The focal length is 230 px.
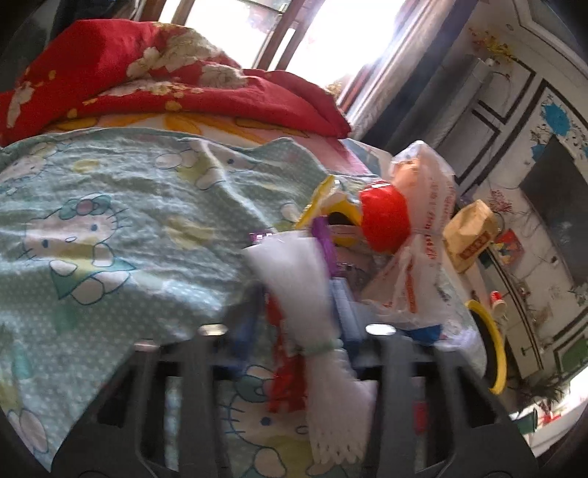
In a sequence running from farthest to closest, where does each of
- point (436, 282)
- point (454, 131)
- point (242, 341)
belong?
1. point (454, 131)
2. point (436, 282)
3. point (242, 341)

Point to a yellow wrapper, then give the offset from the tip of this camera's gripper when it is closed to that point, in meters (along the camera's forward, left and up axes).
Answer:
[329,209], offset (0.097, -0.036, 0.060)

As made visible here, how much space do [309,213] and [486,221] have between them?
0.783 m

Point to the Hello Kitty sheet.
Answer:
(92, 220)

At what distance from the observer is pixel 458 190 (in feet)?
6.270

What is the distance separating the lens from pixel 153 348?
63 millimetres

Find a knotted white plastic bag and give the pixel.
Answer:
(422, 235)

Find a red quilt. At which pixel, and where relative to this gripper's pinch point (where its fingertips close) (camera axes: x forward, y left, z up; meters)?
[165,81], offset (0.164, 0.236, 0.317)

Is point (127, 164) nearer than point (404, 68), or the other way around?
point (127, 164)

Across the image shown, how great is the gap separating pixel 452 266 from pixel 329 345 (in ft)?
2.802

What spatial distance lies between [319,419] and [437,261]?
0.487ft

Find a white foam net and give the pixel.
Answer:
(297,294)

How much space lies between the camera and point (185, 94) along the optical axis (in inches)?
10.94

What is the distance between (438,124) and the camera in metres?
1.674

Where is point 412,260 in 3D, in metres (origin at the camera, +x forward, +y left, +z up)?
(0.164, -0.095, -0.021)

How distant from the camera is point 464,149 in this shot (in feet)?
5.740

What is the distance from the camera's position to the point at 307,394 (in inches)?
4.19

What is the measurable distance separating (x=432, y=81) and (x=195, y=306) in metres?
2.377

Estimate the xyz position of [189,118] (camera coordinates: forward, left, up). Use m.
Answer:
(0.287, 0.161, 0.178)

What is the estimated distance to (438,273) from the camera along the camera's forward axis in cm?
16.0

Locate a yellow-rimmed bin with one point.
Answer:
(493, 349)

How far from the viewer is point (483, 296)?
2.324ft
